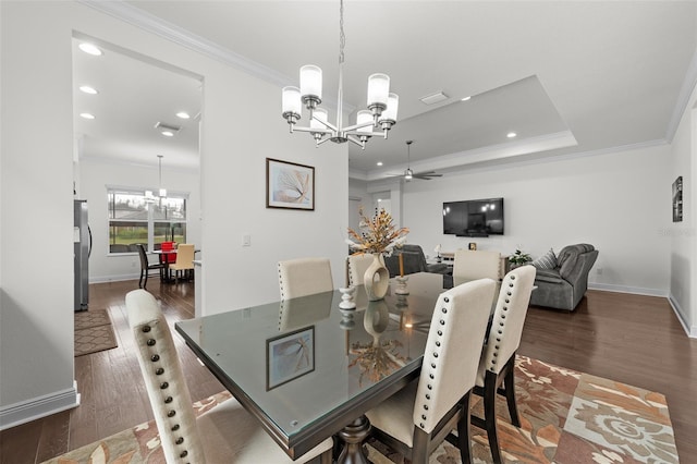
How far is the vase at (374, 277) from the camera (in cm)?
185.8
